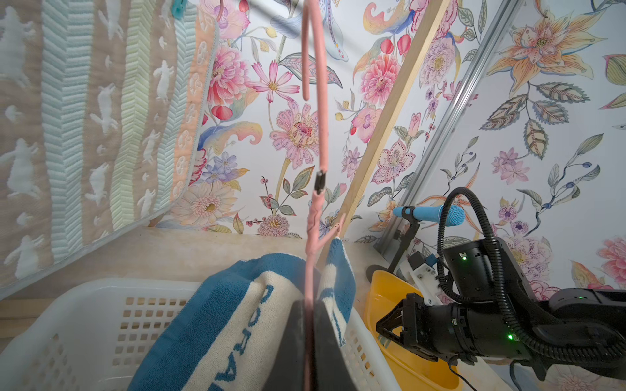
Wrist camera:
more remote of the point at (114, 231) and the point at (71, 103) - the point at (114, 231)
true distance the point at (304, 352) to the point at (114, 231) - 12in
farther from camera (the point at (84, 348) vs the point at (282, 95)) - the point at (282, 95)
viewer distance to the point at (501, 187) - 24in
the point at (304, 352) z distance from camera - 3in
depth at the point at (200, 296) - 10in
